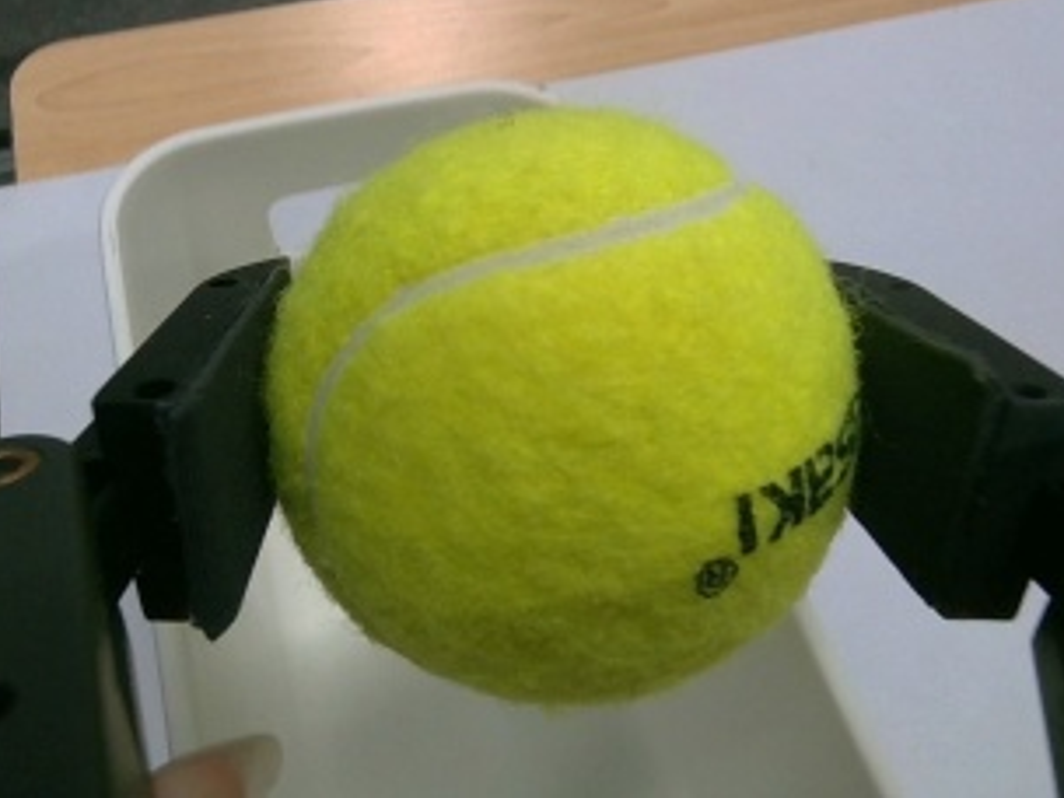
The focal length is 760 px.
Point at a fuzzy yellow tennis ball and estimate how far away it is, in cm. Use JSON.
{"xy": [558, 393], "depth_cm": 7.0}
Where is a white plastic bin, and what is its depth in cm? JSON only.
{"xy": [134, 222], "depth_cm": 15.0}
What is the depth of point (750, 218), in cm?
7.9
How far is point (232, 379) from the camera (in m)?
0.09
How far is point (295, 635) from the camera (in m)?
0.20
